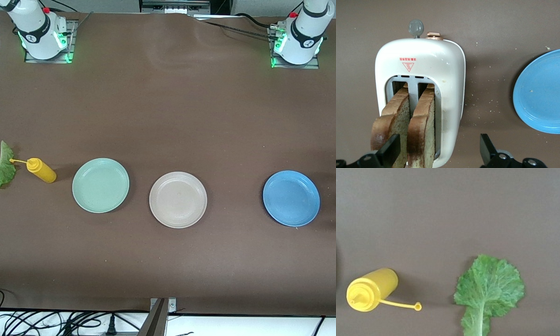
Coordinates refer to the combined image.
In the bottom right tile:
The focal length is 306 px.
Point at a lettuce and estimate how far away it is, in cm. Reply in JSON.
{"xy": [486, 293], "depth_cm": 53.7}
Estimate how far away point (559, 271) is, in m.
0.552
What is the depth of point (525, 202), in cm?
53.7
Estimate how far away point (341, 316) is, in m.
0.572
